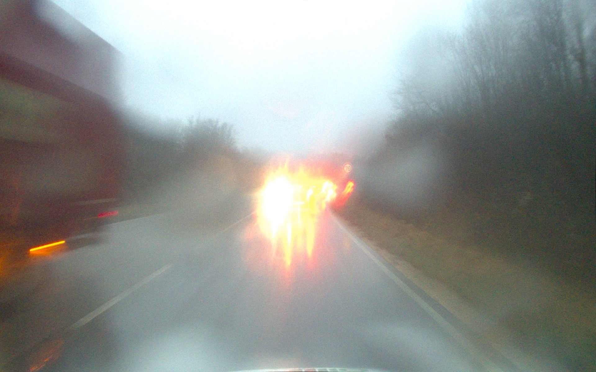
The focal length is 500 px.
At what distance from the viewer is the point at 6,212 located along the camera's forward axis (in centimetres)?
515

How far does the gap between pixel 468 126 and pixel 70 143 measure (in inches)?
954

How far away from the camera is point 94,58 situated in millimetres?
7400

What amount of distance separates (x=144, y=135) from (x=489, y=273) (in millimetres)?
6487

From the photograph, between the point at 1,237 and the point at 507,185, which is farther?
the point at 507,185

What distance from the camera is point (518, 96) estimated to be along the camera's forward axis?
56.8 feet

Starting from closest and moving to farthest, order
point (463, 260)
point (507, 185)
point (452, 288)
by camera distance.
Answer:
1. point (452, 288)
2. point (463, 260)
3. point (507, 185)

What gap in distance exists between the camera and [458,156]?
24586 mm

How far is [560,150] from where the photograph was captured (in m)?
16.0

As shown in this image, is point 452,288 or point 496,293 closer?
point 496,293

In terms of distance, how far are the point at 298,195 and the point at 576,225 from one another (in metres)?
14.7

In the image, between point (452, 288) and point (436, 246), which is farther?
point (436, 246)

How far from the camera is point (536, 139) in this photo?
48.2 ft

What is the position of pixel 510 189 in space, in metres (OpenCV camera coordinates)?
(7.16, 0.20, 17.25)

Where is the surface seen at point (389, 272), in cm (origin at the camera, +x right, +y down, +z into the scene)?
(155, 155, 904)

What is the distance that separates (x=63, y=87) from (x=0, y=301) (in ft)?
8.67

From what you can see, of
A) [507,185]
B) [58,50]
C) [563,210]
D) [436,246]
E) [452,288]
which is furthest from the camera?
[507,185]

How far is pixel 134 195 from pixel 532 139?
11366 millimetres

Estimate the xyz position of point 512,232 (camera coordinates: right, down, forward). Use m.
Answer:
(7.59, 1.70, 18.12)

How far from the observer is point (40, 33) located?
5.73 meters

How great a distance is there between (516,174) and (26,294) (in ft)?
53.5

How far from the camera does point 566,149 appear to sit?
50.2 feet

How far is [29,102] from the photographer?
5.54 m
